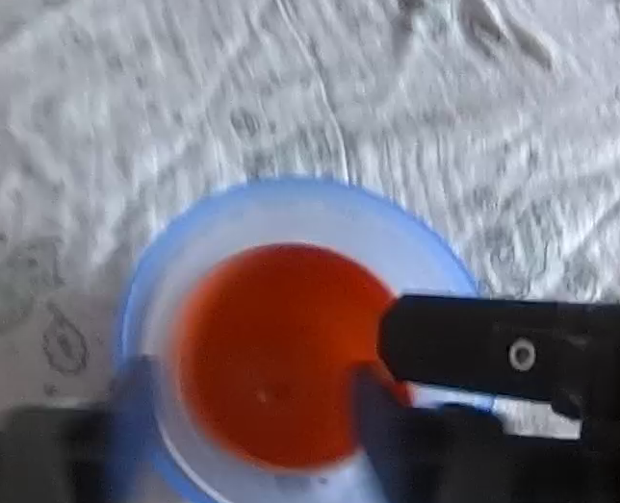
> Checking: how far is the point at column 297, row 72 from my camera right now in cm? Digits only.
29.2
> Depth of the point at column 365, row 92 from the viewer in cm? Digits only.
29.4
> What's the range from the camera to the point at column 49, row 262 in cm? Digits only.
22.7
